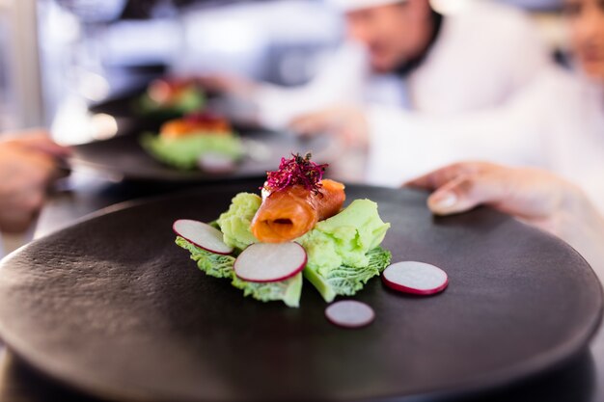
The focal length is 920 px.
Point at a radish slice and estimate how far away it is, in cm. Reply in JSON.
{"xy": [270, 261], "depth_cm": 45.9}
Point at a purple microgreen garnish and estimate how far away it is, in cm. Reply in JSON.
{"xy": [296, 174], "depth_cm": 50.4}
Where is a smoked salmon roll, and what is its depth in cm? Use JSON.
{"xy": [296, 211], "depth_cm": 47.6}
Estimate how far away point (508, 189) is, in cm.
58.5
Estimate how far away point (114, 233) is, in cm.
53.0
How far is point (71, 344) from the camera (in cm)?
40.3
